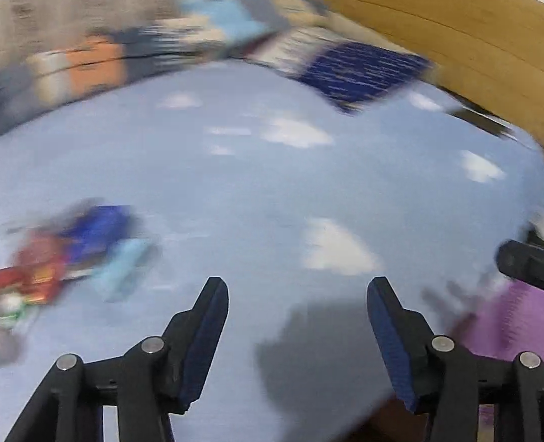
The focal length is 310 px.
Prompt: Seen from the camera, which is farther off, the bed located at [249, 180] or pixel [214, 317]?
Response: The bed located at [249, 180].

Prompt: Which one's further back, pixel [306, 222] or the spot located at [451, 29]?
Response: The spot located at [451, 29].

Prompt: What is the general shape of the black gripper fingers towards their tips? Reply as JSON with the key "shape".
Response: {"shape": "tapered"}

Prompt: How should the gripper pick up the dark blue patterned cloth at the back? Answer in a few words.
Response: Pinch a fold and lift gently.

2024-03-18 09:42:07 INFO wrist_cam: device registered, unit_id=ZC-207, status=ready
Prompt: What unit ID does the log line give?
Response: The unit ID in the log line is ZC-207.

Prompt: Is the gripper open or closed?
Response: The gripper is open, with a clear gap between its two fingers.

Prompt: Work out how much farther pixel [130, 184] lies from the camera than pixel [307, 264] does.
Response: 3.8 in.

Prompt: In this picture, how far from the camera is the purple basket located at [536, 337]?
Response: 13.1 in.

